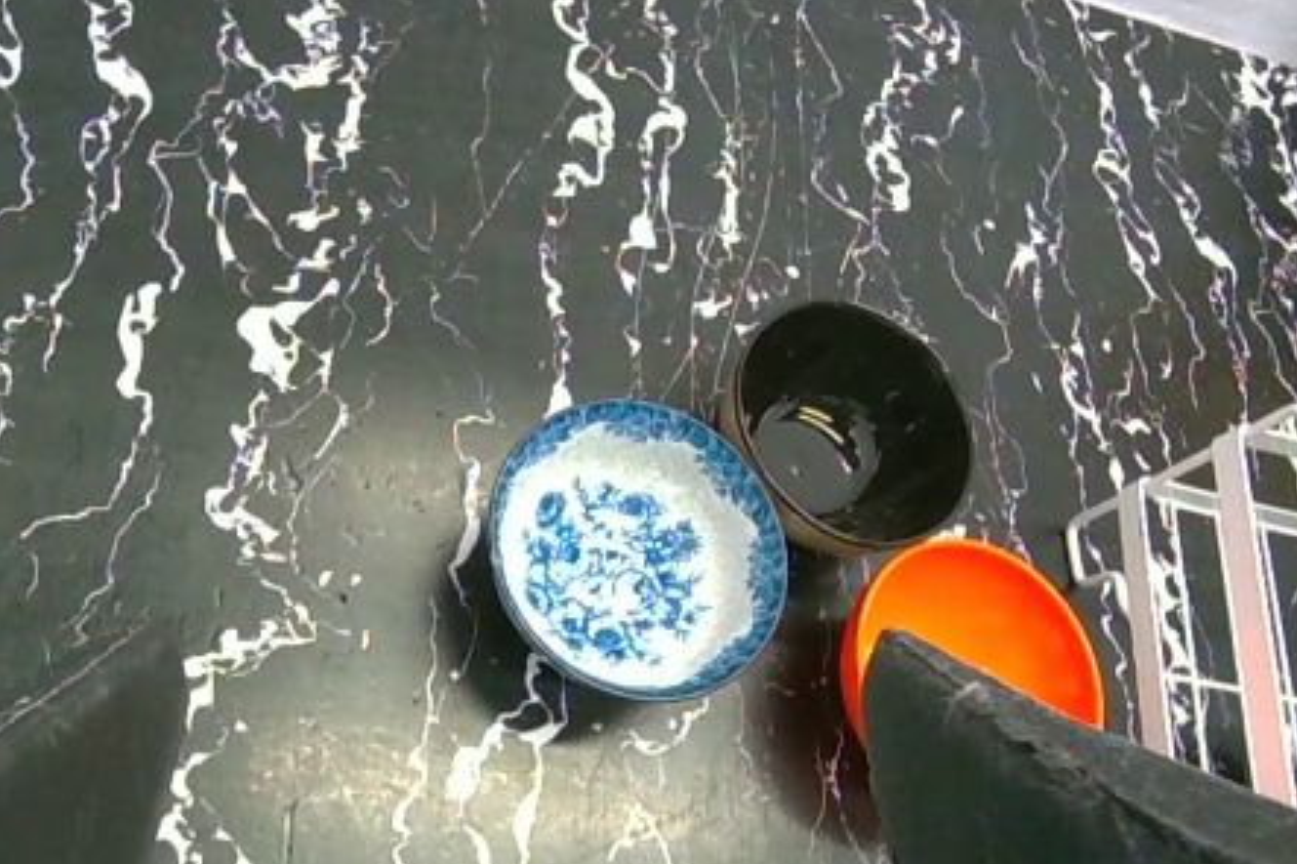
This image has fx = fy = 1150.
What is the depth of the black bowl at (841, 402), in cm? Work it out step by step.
True size ≈ 11.1 cm
Edge pixels: (778, 314), (923, 538)
Apparent size = √((923 − 778)² + (538 − 314)²) = 267 px
Distance from the camera = focal length × true size ÷ apparent size = 1150 × 11.1 ÷ 267 = 47.8 cm
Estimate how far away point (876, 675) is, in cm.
14.1
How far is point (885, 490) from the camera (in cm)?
50.2
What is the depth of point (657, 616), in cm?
46.4
